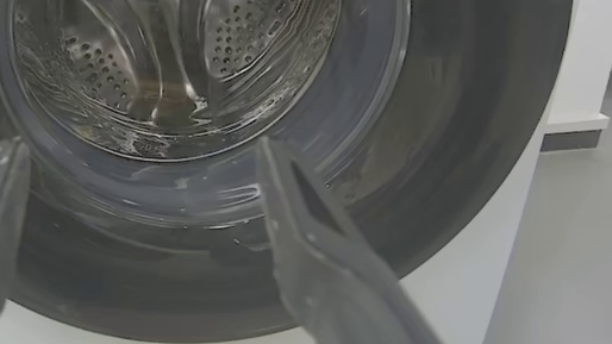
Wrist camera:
What distance separates point <204, 163> from point <380, 227>, in meters? Tell me briefly.
0.155 m

Which is further off, point <559, 208> or point <449, 24>? Tell me briefly.
Probably point <559, 208>.

Tell me if point <204, 163> is nearer to the camera than 0.4 m.
nope

Point <357, 27> is how far from point <26, 79>, in meters? Answer in a sentence.
I'd say 0.262 m.

Which object lies further away from the lens, point <380, 227> or point <26, 79>? Answer in a sentence.
Point <380, 227> sits farther back.

quick q: point <179, 214> under 0.9 m from the cam?
yep

What's the camera's distance to point <357, 27>, in meters? Tell me briefly.
About 0.475 m from the camera.

